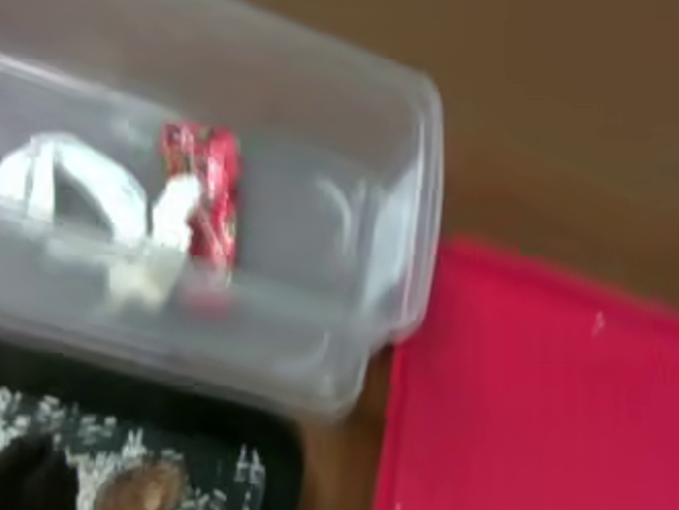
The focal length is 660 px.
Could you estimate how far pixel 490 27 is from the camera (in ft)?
1.579

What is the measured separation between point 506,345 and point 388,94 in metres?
0.181

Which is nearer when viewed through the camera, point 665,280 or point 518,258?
point 518,258

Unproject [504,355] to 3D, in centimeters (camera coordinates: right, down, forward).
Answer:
(10.9, 6.6, 43.1)

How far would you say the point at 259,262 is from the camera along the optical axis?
0.414m

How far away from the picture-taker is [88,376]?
0.321 m

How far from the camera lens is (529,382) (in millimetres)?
424

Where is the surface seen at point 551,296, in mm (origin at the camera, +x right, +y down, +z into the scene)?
(155, 31, 474)

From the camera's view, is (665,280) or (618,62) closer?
(618,62)

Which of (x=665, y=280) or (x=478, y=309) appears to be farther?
(x=665, y=280)

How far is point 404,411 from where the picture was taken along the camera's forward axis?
0.386 meters

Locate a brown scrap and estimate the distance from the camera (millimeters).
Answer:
[135,500], 299 millimeters

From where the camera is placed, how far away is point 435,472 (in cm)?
37.0

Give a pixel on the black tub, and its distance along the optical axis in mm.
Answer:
(255,474), 339 mm

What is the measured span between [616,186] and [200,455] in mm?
431

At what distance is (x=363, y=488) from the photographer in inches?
13.95

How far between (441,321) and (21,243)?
0.814ft

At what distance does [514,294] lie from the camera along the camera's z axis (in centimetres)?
46.4

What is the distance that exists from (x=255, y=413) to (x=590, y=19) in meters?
0.360
